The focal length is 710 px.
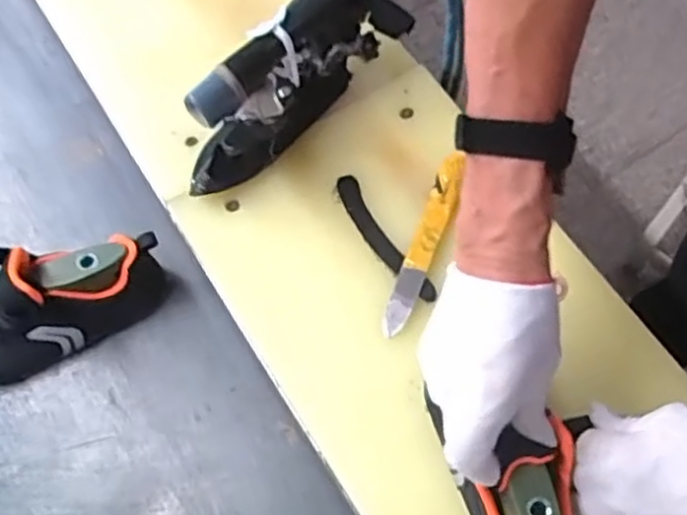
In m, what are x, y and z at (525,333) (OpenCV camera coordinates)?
(0.108, 0.045, 0.414)

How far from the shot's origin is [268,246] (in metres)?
0.612

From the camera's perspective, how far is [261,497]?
1.892 feet

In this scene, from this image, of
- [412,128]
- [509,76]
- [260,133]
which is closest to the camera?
[509,76]

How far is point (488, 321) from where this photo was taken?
0.418 meters

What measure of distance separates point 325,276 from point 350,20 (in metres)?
0.224

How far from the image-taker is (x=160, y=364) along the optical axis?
644 millimetres

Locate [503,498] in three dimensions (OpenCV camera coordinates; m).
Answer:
(0.102, 0.154, 0.446)

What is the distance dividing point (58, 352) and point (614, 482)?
46.0 cm

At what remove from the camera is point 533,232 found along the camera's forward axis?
0.413 meters

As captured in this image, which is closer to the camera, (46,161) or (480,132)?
(480,132)

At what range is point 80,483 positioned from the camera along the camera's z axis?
0.600m

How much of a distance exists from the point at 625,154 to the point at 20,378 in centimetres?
124.7

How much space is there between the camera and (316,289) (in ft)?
1.953

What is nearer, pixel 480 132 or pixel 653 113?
pixel 480 132

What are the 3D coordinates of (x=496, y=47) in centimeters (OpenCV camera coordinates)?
(8.4, -11.5, 38.6)

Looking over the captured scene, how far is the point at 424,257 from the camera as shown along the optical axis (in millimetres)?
586

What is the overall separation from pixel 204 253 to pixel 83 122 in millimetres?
240

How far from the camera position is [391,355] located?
1.860 ft

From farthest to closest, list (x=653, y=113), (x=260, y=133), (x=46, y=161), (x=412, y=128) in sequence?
(x=653, y=113), (x=46, y=161), (x=412, y=128), (x=260, y=133)

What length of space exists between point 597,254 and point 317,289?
0.915m

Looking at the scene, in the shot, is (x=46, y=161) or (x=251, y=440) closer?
(x=251, y=440)

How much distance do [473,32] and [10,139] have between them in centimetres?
54.3
